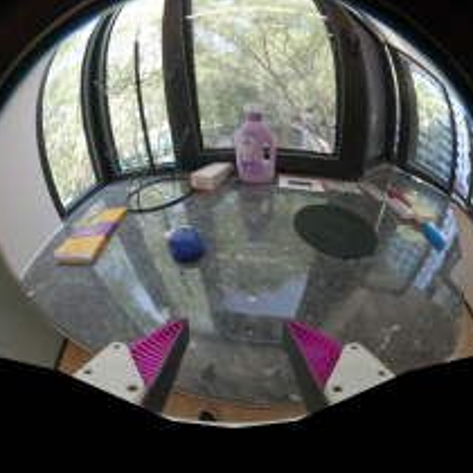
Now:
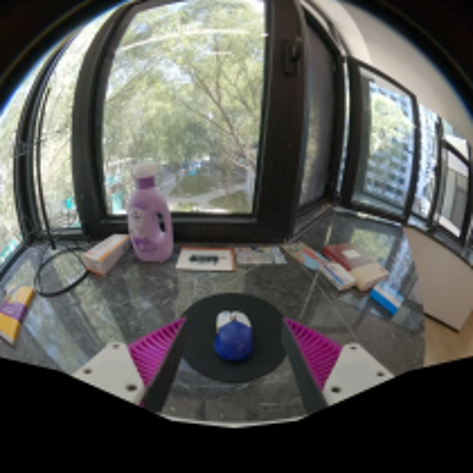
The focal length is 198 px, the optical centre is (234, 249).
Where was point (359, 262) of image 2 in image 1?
[416, 203]
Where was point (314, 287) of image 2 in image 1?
[386, 212]
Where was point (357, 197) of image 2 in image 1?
[410, 161]
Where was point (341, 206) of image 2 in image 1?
[398, 166]
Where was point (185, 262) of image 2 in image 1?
[285, 183]
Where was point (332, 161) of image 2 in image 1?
[389, 126]
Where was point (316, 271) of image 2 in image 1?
[385, 203]
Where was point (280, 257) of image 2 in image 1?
[358, 190]
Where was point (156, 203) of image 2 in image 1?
[265, 133]
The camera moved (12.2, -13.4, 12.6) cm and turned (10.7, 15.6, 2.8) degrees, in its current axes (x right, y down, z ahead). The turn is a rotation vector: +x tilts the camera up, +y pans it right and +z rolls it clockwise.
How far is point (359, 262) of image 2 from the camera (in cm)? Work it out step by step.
Same point in image 1: (416, 203)
Lens distortion: too large to triangulate
Depth ≈ 53.8 cm
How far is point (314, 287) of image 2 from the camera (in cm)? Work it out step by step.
Same point in image 1: (386, 212)
Lens distortion: too large to triangulate
Depth ≈ 48.0 cm
